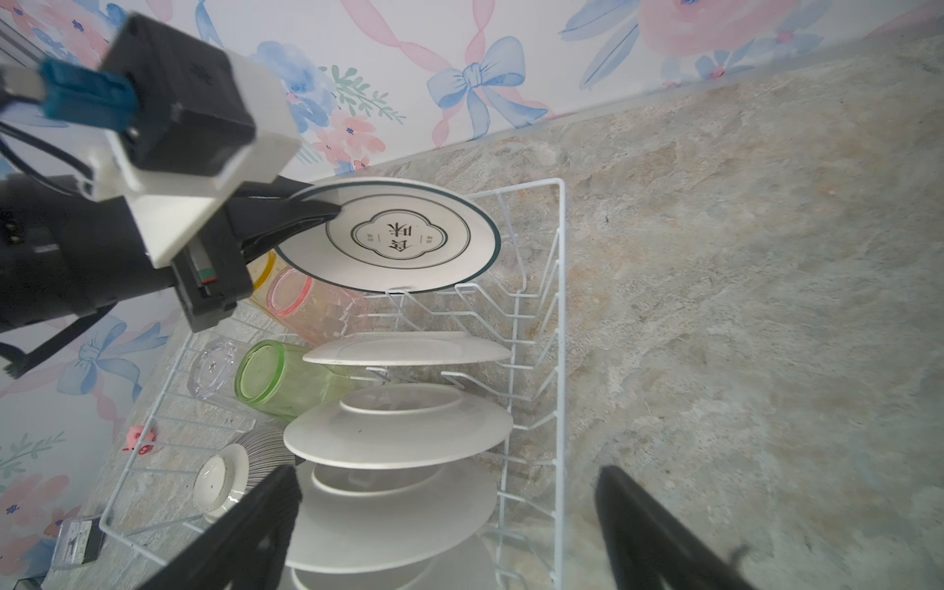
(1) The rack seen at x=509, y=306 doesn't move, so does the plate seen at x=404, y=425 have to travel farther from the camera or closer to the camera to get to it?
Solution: Farther
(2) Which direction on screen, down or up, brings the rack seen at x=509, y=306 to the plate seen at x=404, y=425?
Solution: Down
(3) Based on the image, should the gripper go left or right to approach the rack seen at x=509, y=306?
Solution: Right
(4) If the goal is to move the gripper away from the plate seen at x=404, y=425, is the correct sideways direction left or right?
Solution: Right
